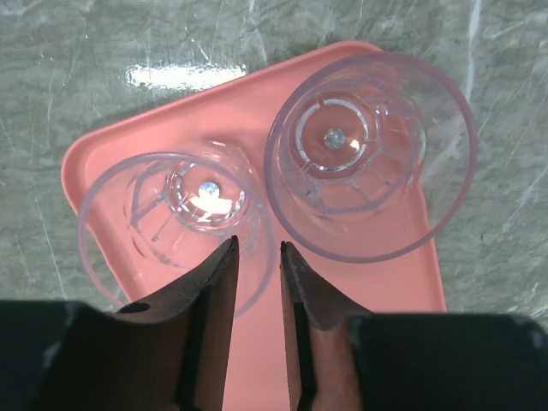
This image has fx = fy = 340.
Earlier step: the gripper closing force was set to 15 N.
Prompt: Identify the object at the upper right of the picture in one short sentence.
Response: It is a clear plastic cup.

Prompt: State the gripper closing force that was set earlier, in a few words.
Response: 15 N

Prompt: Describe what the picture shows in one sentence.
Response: Two clear cups sit on a pink tray on a grey, marbled surface, with a black gripper reaching in from the bottom.

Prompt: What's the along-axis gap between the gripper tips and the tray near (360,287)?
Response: 1.3 inches

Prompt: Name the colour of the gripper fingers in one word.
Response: Black

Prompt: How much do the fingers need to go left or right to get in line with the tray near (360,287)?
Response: 2.8 inches to the right

